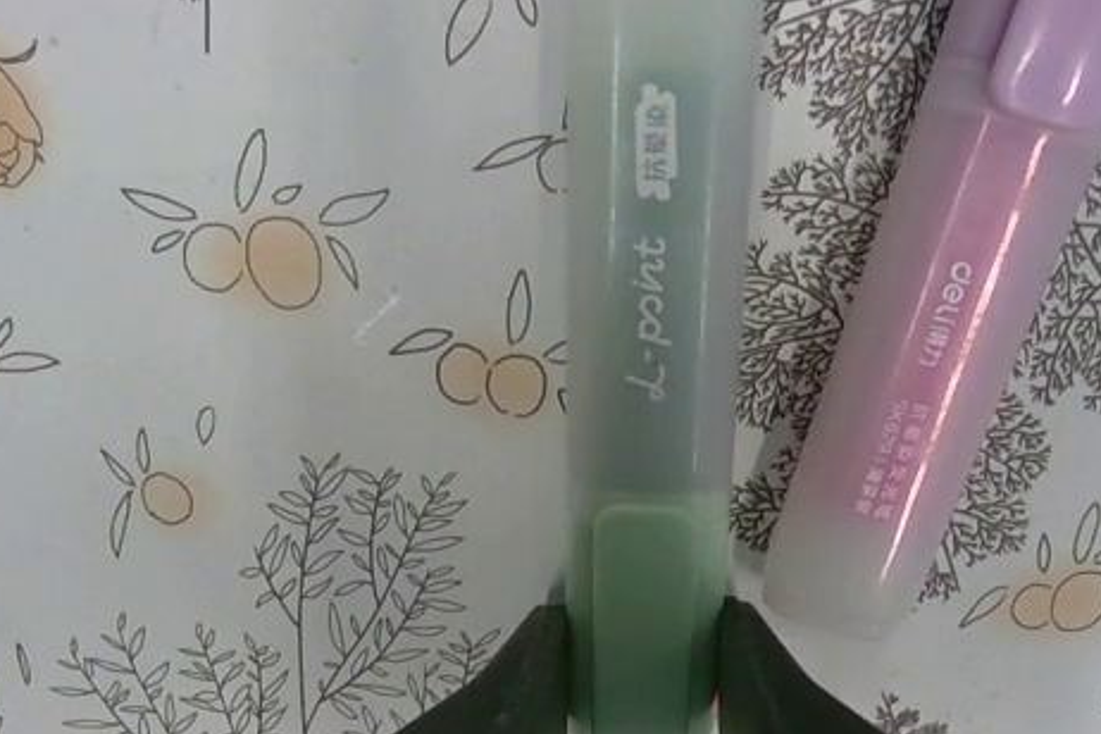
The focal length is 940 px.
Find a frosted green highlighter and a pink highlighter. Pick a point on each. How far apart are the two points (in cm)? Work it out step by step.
Frosted green highlighter: at (661, 60), depth ≈ 10.4 cm
Pink highlighter: at (1059, 3), depth ≈ 10.4 cm
Difference across the image ≈ 4.5 cm
Depth difference = 10.4 − 10.4 = 0.0 cm
Total distance = √(difference across the image² + depth difference²) = √(4.5² + 0.0²) = 4.5 cm
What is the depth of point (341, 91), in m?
0.124
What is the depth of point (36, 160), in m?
0.127
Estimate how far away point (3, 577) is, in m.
0.150
